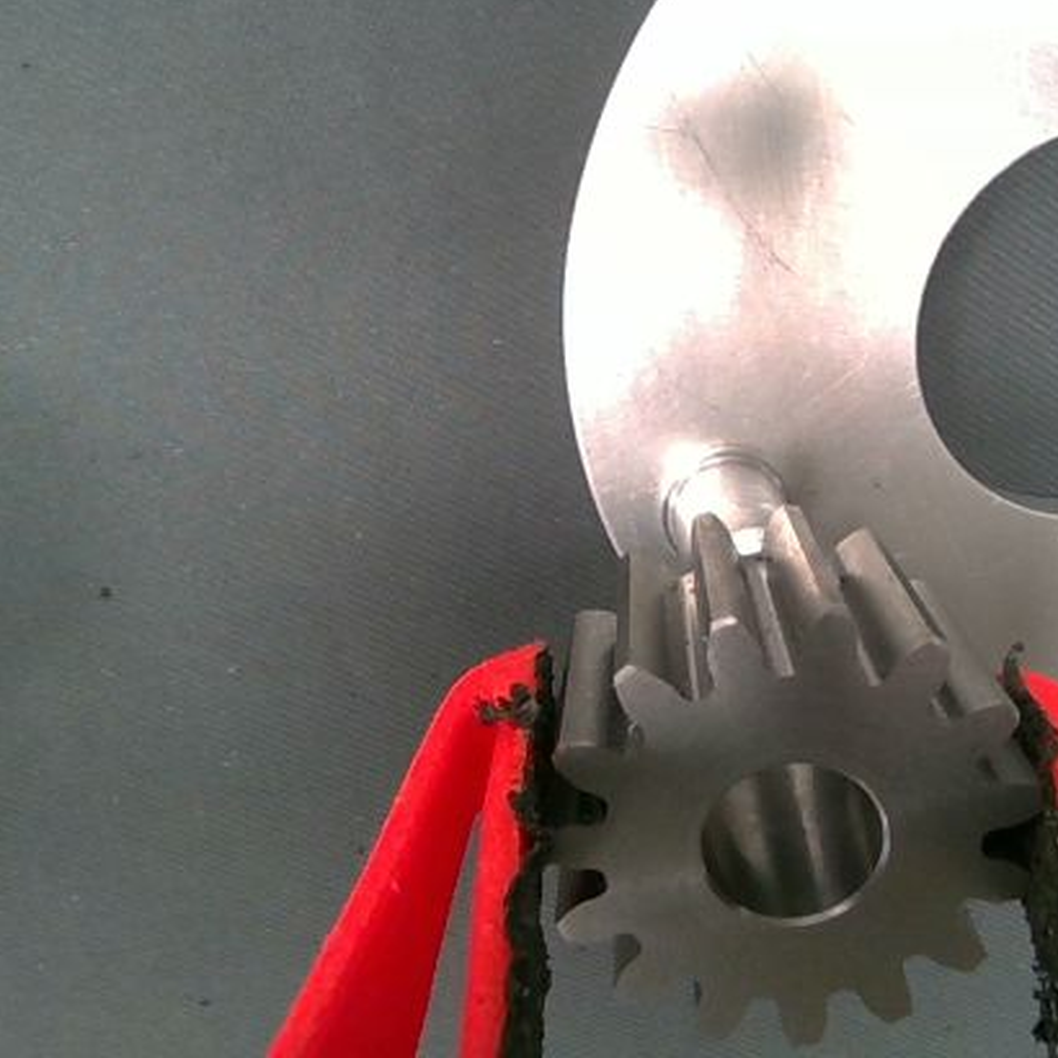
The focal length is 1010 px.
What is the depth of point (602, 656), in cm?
8.8
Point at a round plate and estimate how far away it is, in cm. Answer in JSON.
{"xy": [873, 37], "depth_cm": 12.1}
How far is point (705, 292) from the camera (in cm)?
12.8
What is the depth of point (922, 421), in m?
0.136
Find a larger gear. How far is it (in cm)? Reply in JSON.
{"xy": [798, 754], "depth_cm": 8.0}
